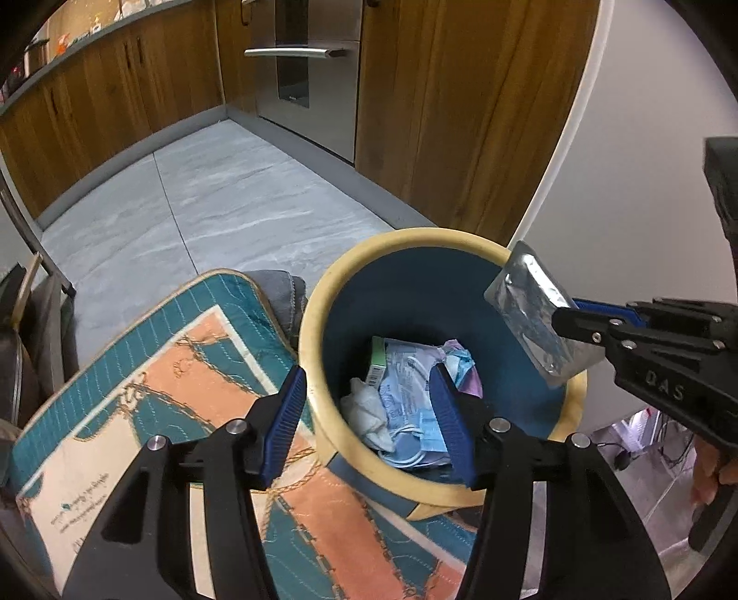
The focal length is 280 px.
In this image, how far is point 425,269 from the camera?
305mm

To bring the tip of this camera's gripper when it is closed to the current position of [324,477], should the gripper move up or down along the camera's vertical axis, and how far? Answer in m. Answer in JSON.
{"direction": "down", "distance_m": 0.089}

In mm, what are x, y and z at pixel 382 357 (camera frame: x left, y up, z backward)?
(-20, -65, -339)

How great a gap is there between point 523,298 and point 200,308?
27.2 cm

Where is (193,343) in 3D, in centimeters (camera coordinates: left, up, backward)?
(15.6, -3.7, -22.1)

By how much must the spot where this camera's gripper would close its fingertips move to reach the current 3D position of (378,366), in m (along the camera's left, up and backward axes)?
(-0.015, -0.038, -0.192)

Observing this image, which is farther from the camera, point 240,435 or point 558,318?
point 558,318

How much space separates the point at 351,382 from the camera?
0.33 metres

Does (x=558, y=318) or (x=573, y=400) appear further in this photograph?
(x=573, y=400)

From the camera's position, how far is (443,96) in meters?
0.35

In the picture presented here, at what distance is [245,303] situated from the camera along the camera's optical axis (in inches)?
10.31

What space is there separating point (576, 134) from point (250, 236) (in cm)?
65.4

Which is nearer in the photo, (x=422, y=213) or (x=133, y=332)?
(x=133, y=332)

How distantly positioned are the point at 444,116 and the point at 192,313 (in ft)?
1.46

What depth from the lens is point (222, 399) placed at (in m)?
0.20

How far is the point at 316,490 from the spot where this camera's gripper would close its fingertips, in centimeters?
11.0

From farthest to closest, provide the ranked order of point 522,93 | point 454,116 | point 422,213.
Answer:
point 422,213 > point 454,116 > point 522,93

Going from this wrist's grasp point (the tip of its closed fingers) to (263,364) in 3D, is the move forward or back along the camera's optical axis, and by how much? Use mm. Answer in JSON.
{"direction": "forward", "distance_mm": 87}

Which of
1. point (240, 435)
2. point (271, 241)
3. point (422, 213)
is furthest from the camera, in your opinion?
point (271, 241)

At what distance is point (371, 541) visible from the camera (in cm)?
14.7

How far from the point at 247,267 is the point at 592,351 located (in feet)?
1.98

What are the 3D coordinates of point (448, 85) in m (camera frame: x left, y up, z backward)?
(-0.127, 0.332, -0.327)

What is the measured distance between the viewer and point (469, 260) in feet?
0.95

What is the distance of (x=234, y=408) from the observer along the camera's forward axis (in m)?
0.20

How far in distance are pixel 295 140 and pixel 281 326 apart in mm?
714

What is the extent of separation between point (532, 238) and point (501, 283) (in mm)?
143

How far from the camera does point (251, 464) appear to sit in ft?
0.20
